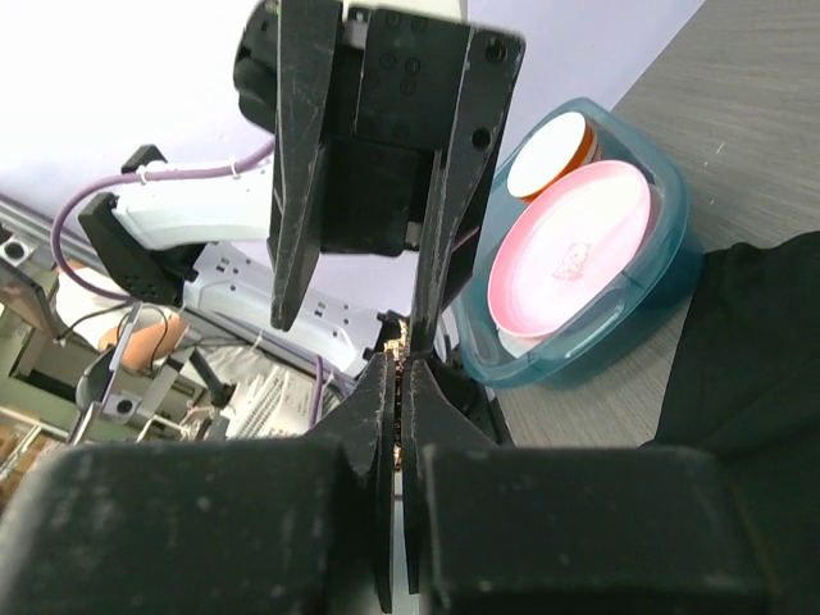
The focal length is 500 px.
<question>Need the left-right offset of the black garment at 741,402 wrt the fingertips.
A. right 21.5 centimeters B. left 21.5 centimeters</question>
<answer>A. right 21.5 centimeters</answer>
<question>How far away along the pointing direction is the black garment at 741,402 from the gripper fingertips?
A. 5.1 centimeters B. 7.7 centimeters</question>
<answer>B. 7.7 centimeters</answer>
